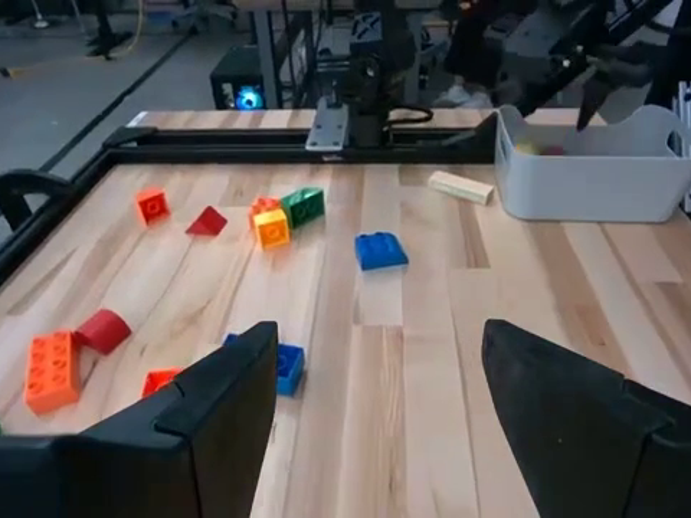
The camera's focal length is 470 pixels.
### If the thin blue block seen at <379, 251> were pushed toward the left edge of the photo, would it get horizontally farther from the red block seen at <104, 331>?
1: yes
2: no
2

### After a quarter turn to the left, which edge would the red block seen at <104, 331> be closer to, the bottom or top?
1: top
2: bottom
2

